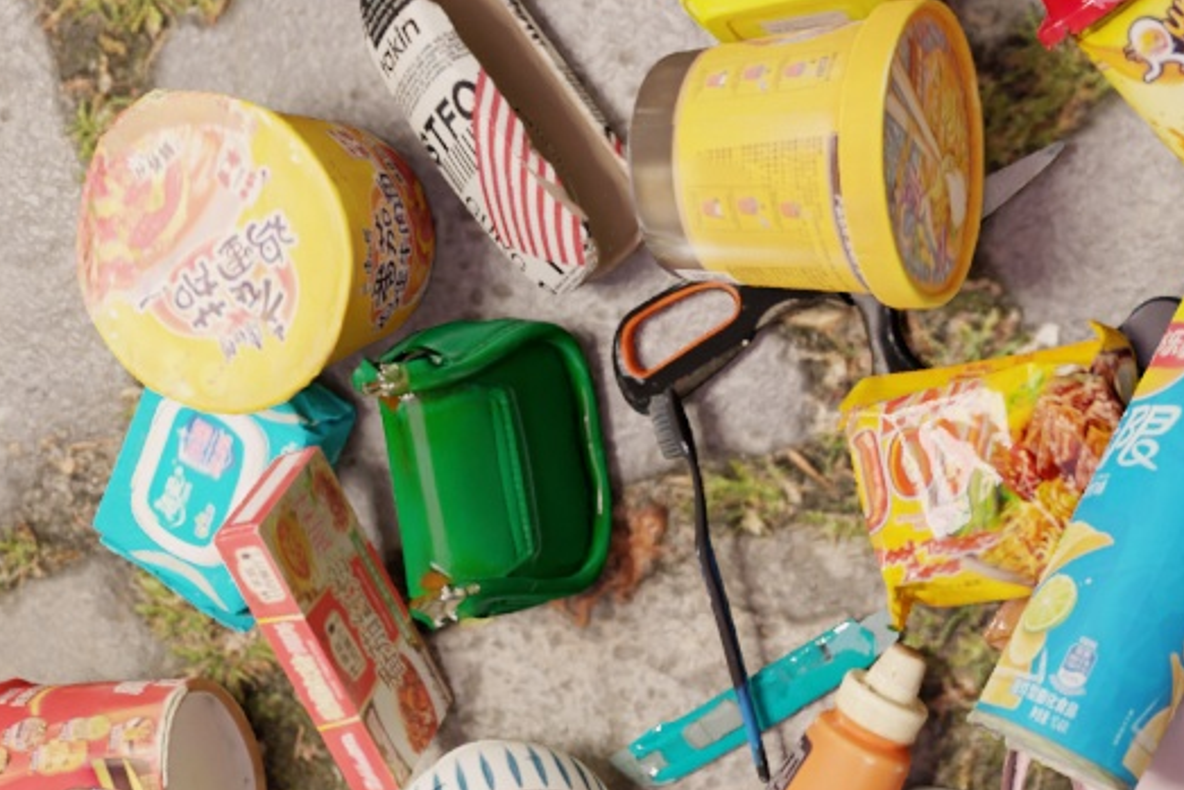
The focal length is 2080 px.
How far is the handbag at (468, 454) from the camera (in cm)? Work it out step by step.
Edges: (460, 320), (531, 607)
Actual size across the line of sight ≈ 13.2 cm
Size in pixels = sqrt((531 - 460)^2 + (607 - 320)^2) = 296 px
Distance = focal length * actual size / size in pixels = 2080 * 13.2 / 296 = 92.8 cm
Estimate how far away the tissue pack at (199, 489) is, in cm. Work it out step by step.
Edges: (321, 383), (204, 614)
Actual size across the line of sight ≈ 12.6 cm
Size in pixels = sqrt((321 - 204)^2 + (614 - 383)^2) = 259 px
Distance = focal length * actual size / size in pixels = 2080 * 12.6 / 259 = 101.2 cm
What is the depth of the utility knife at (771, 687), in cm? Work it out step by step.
Edges: (628, 777), (892, 628)
Actual size across the line of sight ≈ 14.1 cm
Size in pixels = sqrt((892 - 628)^2 + (777 - 628)^2) = 303 px
Distance = focal length * actual size / size in pixels = 2080 * 14.1 / 303 = 96.8 cm
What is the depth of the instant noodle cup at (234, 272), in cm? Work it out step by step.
Edges: (76, 249), (436, 249)
Actual size across the line of sight ≈ 16.2 cm
Size in pixels = 436 - 76 = 360 px
Distance = focal length * actual size / size in pixels = 2080 * 16.2 / 360 = 93.6 cm
